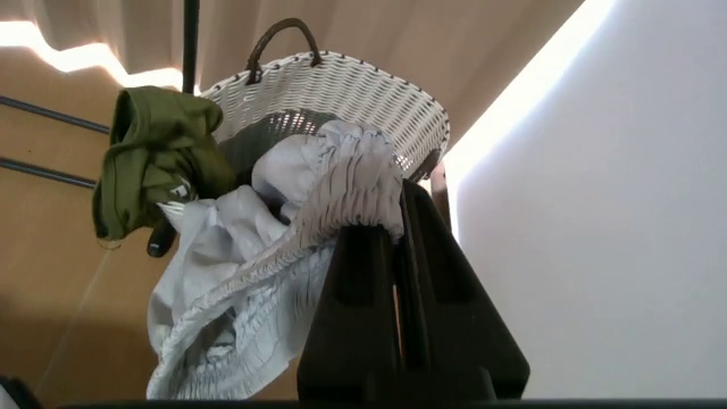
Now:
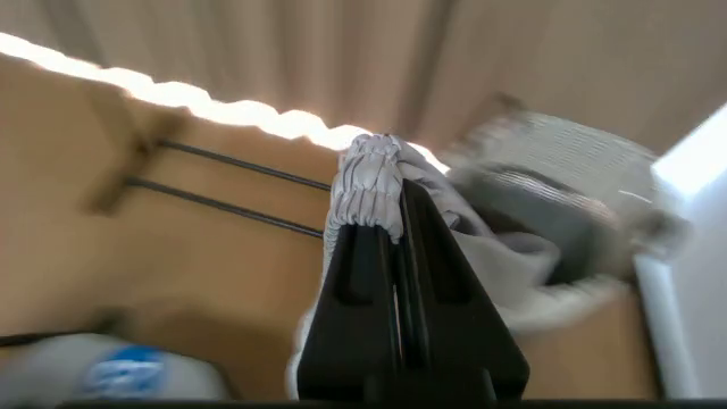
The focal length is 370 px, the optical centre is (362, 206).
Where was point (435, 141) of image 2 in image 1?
hidden
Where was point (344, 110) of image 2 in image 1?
[154, 49]
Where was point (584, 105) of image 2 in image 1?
[406, 67]
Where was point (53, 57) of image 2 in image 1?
out of view
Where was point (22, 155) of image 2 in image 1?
out of view
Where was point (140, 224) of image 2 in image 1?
out of view
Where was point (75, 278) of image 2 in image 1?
out of view
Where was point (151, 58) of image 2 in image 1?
out of view
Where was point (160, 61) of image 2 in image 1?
out of view
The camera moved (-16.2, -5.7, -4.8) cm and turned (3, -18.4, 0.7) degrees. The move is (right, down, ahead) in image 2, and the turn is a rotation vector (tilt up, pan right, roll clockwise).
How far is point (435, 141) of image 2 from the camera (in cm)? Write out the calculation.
In image 1: hidden, so can't triangulate
Depth ≈ 114.5 cm
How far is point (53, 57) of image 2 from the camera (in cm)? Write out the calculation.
In image 1: out of view, so can't triangulate
Depth ≈ 119.6 cm
